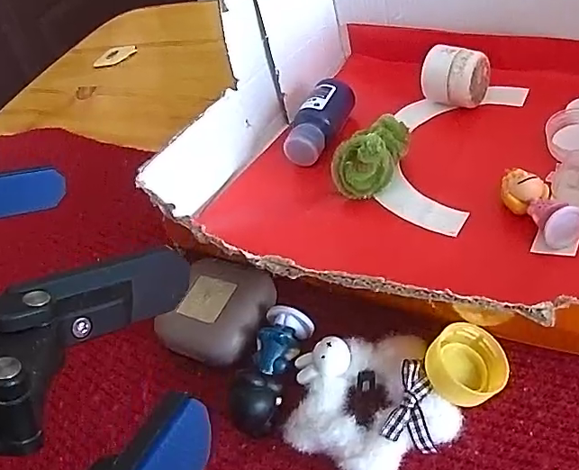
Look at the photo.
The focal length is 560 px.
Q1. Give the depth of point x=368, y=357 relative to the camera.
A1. 20.5cm.

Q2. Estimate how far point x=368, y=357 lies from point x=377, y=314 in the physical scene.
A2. 3.6cm.

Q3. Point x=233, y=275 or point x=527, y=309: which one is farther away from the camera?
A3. Point x=233, y=275.

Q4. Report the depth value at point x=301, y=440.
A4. 19.3cm.

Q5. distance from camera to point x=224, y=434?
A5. 21.6cm.

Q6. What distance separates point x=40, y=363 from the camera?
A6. 10.6cm.

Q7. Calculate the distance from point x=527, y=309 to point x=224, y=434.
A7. 13.1cm.

